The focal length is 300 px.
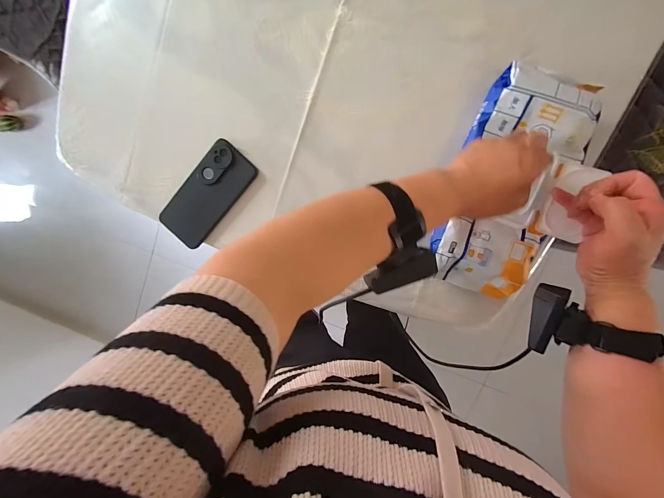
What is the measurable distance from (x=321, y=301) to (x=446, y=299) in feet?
0.931

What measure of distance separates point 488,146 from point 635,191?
141mm

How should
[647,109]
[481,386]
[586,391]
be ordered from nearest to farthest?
[586,391] < [647,109] < [481,386]

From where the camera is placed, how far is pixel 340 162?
0.436 metres

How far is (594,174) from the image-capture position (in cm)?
34.6

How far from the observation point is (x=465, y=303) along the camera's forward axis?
443 millimetres

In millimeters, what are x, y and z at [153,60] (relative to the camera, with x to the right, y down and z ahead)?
(-261, -276, 437)

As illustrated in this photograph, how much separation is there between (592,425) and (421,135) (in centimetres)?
36.7

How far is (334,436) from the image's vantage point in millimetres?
156

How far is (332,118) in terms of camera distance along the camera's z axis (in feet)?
1.393

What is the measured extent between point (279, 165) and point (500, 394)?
1254 mm

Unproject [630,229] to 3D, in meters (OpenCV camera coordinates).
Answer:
(0.264, -0.017, 0.264)

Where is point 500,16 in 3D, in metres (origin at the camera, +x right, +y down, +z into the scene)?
(0.220, -0.304, 0.391)

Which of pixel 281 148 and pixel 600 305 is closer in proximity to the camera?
pixel 600 305

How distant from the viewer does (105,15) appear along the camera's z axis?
1.414 feet

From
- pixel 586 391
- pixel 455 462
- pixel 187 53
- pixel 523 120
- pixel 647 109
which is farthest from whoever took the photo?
pixel 647 109

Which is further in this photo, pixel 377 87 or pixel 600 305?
pixel 377 87

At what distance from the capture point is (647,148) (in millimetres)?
482

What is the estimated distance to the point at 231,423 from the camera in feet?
0.451

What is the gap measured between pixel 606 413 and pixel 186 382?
1.176ft

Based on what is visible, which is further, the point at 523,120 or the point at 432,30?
the point at 432,30

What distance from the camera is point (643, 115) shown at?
1.638 ft

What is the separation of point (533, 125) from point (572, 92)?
4.7cm
